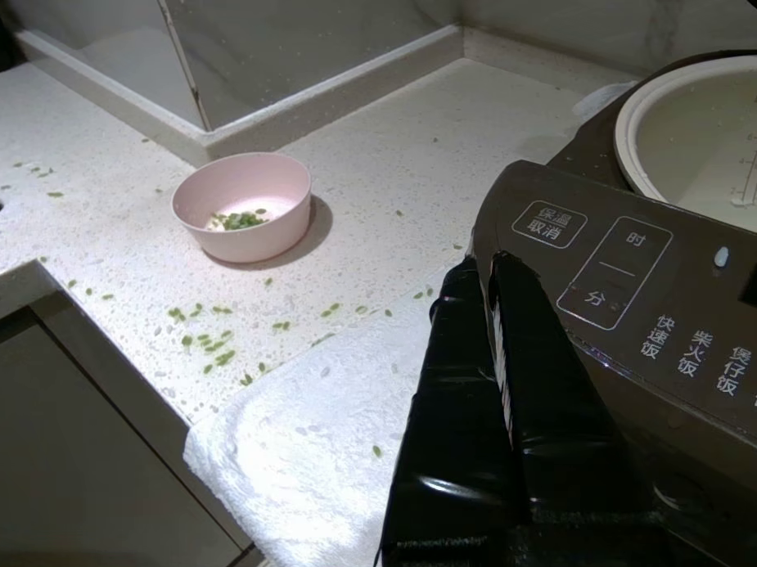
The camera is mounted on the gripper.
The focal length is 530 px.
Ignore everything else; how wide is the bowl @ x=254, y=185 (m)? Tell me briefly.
A grasp on the bowl @ x=254, y=185 requires a jaw opening of about 0.118 m.
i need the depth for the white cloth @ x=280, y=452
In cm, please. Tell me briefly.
Measured from the camera, the white cloth @ x=280, y=452 is 32.6 cm away.
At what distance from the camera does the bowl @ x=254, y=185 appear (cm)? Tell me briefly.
The distance between the lens and the bowl @ x=254, y=185 is 50.4 cm.
